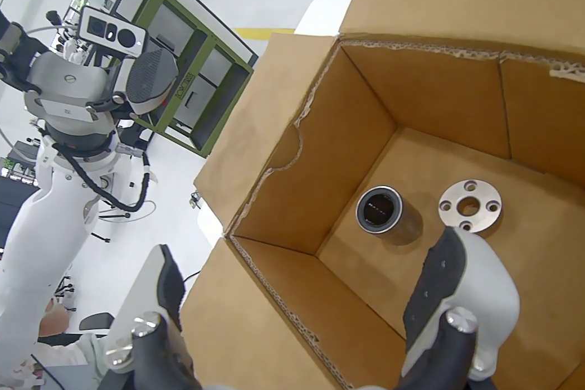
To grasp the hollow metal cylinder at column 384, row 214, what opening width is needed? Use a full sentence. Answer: Measured across, the hollow metal cylinder at column 384, row 214 comes to 48 millimetres.
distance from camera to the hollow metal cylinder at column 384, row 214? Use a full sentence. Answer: In camera coordinates, the hollow metal cylinder at column 384, row 214 has a depth of 292 millimetres.
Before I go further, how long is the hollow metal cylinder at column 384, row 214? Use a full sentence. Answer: Measured end to end, the hollow metal cylinder at column 384, row 214 is approximately 81 millimetres.
